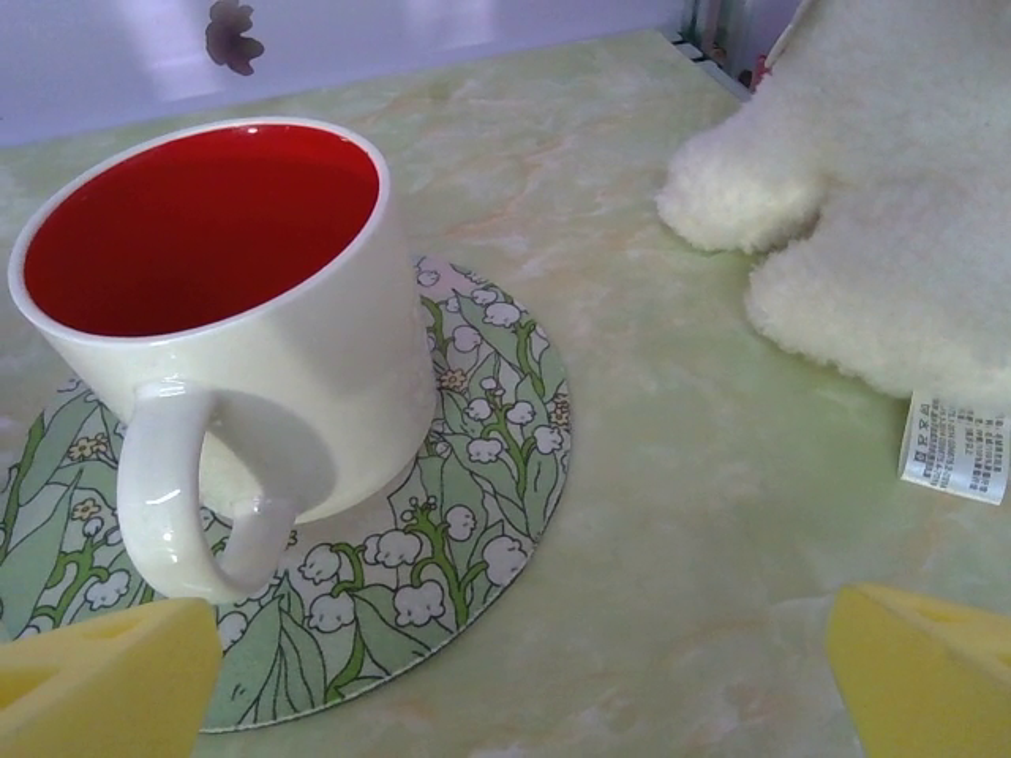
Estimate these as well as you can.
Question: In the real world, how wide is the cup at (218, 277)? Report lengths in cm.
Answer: It measures about 7.3 centimetres.

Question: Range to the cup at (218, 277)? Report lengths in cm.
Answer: The camera is 18.4 centimetres from the cup at (218, 277).

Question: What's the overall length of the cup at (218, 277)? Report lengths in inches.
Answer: It's 4.3 inches long.

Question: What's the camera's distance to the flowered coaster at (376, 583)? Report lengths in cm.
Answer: The flowered coaster at (376, 583) sits about 16.6 centimetres away.

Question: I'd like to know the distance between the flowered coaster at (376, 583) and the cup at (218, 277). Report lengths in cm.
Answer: approx 10.2 centimetres

